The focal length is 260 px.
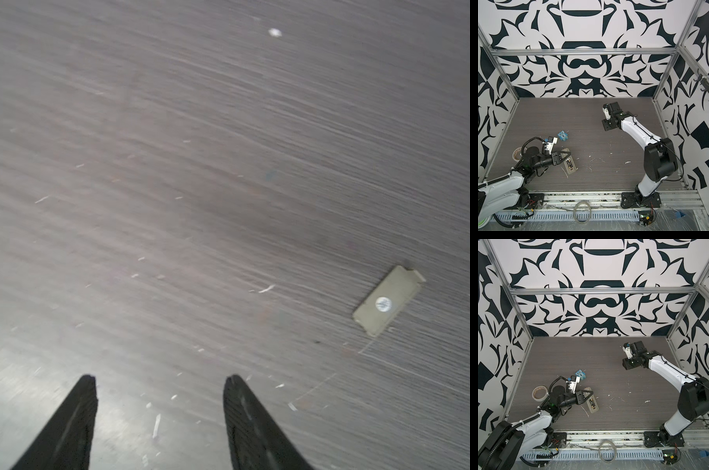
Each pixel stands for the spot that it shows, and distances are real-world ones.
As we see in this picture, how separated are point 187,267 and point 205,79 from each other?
0.155 metres

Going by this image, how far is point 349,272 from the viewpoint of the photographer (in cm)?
25.3

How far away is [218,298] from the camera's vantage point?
223 mm

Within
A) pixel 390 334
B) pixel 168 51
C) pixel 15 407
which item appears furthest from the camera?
pixel 390 334

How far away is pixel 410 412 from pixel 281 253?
0.509 feet

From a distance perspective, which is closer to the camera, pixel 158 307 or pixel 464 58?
pixel 158 307

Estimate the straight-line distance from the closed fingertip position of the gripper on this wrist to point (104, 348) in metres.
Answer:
0.136

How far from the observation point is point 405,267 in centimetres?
26.6

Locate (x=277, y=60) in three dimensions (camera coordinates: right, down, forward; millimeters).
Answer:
(34, -144, 253)

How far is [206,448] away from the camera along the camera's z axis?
0.692 ft

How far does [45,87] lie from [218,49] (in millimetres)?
156

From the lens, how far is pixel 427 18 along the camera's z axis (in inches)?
11.44

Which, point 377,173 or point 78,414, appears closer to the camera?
point 78,414

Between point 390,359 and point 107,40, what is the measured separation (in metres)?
0.349

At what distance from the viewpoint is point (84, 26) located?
0.209 metres

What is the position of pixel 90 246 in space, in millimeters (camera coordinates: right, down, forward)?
(-120, 9, 197)

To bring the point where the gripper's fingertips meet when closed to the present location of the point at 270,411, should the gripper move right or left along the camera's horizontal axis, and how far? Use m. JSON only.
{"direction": "right", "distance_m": 0.053}

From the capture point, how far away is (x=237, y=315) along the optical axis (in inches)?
8.89

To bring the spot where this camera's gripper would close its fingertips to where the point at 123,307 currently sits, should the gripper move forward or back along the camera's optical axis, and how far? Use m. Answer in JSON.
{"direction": "forward", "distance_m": 0.111}

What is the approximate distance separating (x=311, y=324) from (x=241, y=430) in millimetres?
175

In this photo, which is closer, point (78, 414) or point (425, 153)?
point (78, 414)

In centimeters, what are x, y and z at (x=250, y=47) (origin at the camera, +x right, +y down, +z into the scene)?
(1.1, -15.6, 24.7)

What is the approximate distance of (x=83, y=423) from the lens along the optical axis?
2.65 inches

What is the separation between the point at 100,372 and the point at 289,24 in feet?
1.071

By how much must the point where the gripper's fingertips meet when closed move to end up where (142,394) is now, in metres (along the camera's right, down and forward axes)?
(-0.047, 0.070, 0.111)

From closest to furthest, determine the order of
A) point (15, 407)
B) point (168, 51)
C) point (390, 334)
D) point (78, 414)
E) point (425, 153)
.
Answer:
point (78, 414), point (15, 407), point (168, 51), point (390, 334), point (425, 153)

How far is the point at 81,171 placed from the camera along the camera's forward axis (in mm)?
199
